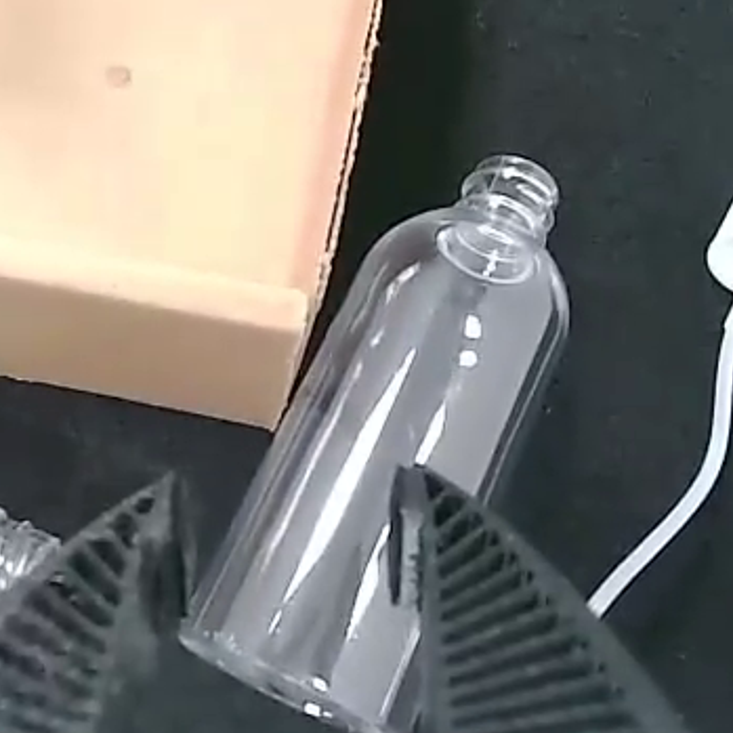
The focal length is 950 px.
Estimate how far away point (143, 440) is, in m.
0.191
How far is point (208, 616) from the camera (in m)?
0.152
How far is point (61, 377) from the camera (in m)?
0.188
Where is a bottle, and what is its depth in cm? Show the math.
Position in the image: (435, 358)
Endpoints: (286, 702), (523, 159)
Size in pixels = sqrt((523 - 286)**2 + (702 - 159)**2) = 592 px
Real size ~ 11.0 cm
Depth = focal length * real size / size in pixels = 950 * 11.0 / 592 = 17.7 cm
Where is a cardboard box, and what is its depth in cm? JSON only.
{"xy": [72, 169], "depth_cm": 21.0}
